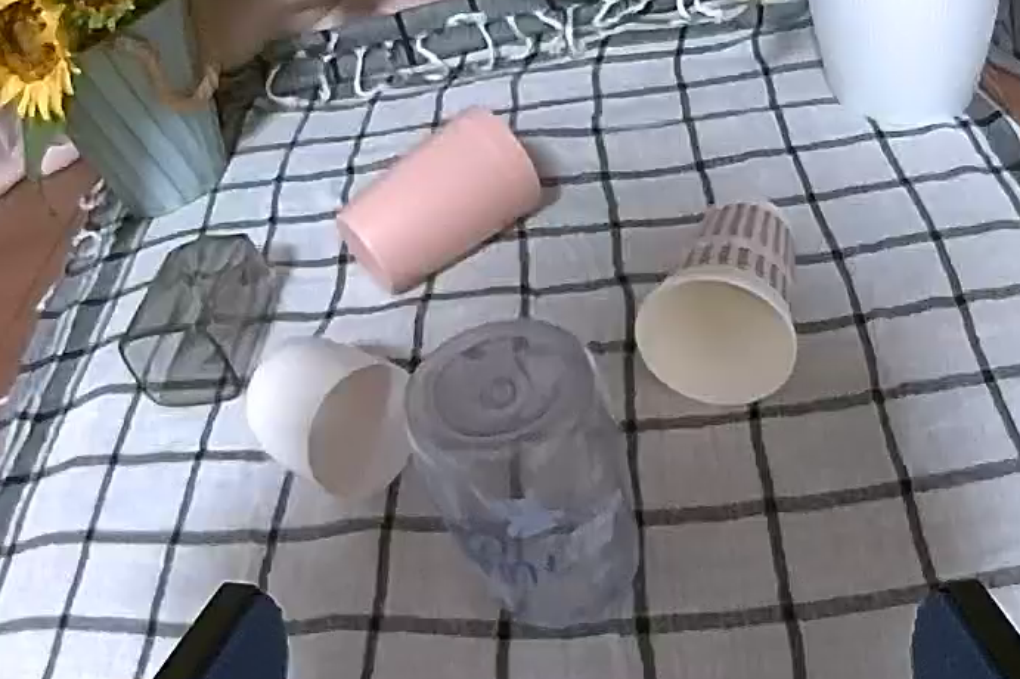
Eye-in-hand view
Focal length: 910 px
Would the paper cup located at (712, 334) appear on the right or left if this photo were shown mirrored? left
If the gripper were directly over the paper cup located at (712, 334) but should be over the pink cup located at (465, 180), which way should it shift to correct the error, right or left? left
